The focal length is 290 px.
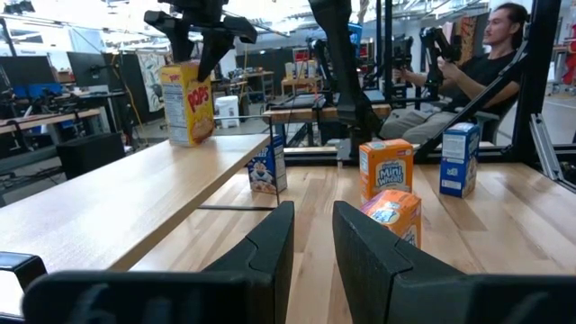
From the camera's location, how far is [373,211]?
0.871ft

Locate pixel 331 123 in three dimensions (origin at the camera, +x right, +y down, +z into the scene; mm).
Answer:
(291, -284, 2036)

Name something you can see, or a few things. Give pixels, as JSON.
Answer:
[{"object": "person", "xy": [491, 62]}]

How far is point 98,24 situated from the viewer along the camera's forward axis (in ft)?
12.861

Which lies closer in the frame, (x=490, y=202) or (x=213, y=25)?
(x=213, y=25)

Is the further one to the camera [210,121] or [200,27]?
[210,121]

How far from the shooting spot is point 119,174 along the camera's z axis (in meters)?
0.362

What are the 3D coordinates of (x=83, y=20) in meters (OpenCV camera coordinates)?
(-2.758, -1.927, 3.849)

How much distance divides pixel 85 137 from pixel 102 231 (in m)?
3.558

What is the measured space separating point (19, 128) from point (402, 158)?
3.317m

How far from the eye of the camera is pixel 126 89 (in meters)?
3.477

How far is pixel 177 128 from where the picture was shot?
45.2 centimetres

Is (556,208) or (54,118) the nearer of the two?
(556,208)

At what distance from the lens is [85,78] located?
11.384 ft

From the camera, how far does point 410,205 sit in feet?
0.895

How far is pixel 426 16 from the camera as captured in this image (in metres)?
3.985

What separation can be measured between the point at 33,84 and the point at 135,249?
4001 mm

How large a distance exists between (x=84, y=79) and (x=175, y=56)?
3864 millimetres
